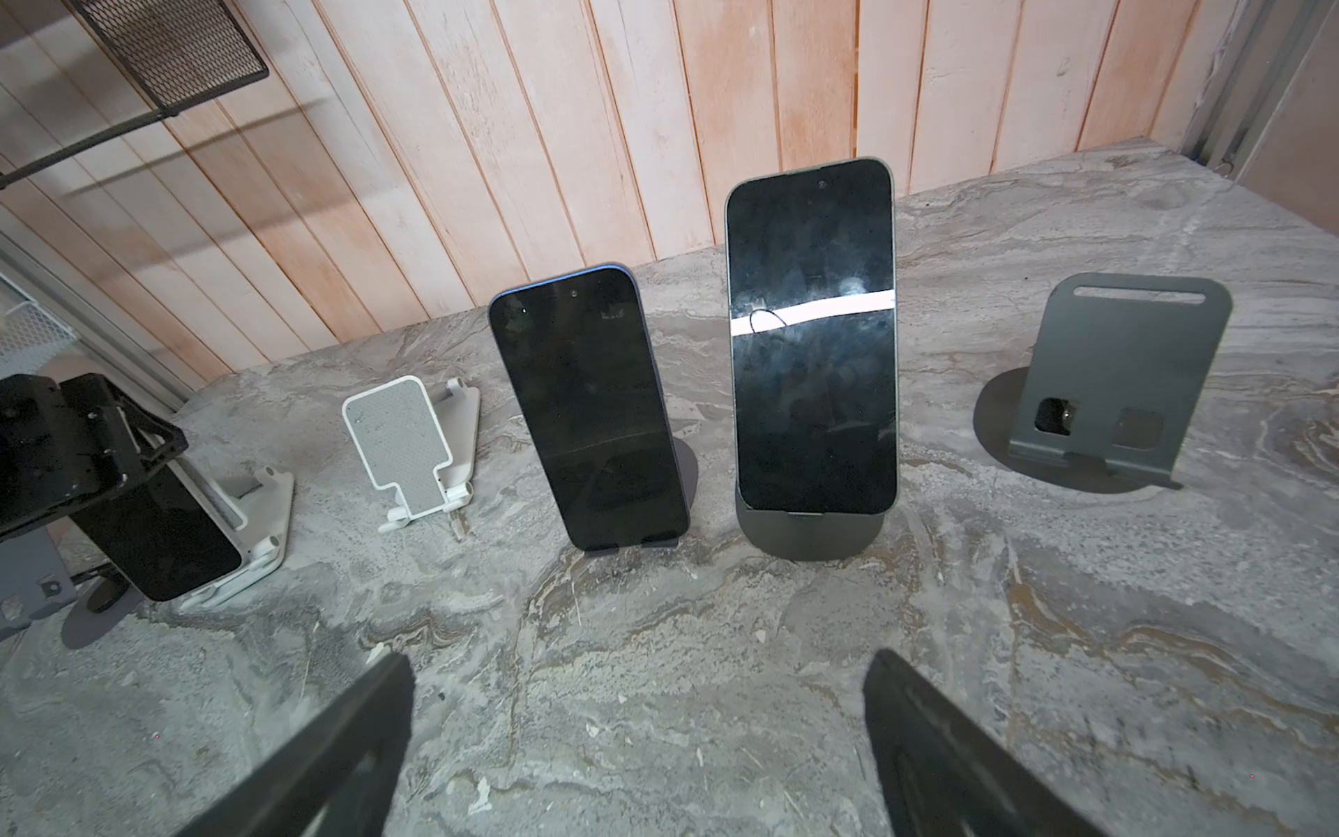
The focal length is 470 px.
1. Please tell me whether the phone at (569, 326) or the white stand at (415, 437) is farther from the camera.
Looks like the white stand.
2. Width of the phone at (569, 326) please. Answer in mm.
I'd say 70 millimetres.
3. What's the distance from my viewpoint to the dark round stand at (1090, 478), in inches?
9.5 inches, roughly.
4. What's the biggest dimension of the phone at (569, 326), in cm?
Somewhere around 14.4 centimetres.
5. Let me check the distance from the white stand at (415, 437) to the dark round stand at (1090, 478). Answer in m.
That's roughly 0.412 metres.
